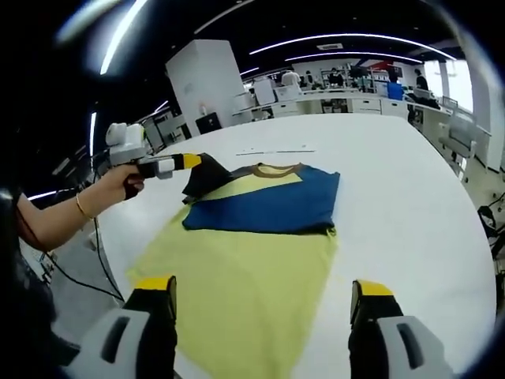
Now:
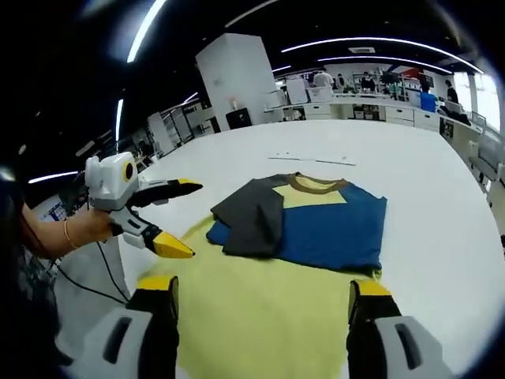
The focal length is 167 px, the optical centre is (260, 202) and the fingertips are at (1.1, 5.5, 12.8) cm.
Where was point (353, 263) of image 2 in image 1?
[309, 225]
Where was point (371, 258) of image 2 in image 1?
[323, 218]
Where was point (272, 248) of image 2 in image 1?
[241, 224]
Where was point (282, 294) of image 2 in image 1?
[251, 259]
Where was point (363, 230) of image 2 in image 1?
[317, 199]
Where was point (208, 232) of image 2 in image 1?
[184, 220]
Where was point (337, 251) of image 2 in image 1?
[295, 218]
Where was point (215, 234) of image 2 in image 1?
[190, 220]
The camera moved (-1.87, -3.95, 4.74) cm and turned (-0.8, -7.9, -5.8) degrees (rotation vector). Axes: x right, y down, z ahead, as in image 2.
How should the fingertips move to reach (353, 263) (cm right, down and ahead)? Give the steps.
Same point in image 1: (309, 225)
Lens distortion: too large to triangulate
Depth: about 18.0 cm
Right of the camera: about 11.9 cm
Down from the camera: about 7.8 cm
Offset = (right, down, depth) - fingertips = (11.9, 7.8, 18.0) - (1.1, 5.5, 12.8) = (10.8, 2.3, 5.2) cm
Would closing now pinch that exact spot? no
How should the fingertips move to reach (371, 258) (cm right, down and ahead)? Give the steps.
Same point in image 1: (323, 218)
Lens distortion: too large to triangulate
Depth: about 17.1 cm
Right of the camera: about 14.1 cm
Down from the camera: about 7.2 cm
Offset = (right, down, depth) - fingertips = (14.1, 7.2, 17.1) - (1.1, 5.5, 12.8) = (13.0, 1.7, 4.3) cm
Would closing now pinch that exact spot? no
